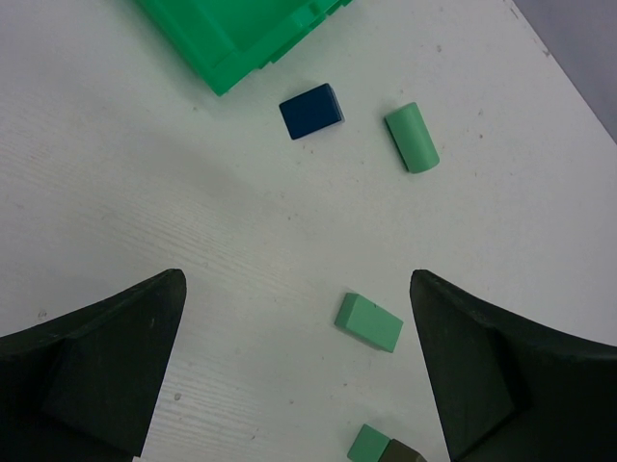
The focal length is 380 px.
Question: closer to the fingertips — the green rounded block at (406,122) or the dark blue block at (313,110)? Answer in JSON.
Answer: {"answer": "dark blue block"}

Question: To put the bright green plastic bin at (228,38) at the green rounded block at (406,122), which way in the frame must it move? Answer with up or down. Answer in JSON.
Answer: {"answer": "down"}

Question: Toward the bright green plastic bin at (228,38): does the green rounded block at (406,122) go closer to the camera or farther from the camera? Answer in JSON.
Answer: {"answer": "closer"}

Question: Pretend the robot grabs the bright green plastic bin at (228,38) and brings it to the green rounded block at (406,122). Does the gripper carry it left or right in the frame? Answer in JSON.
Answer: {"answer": "right"}

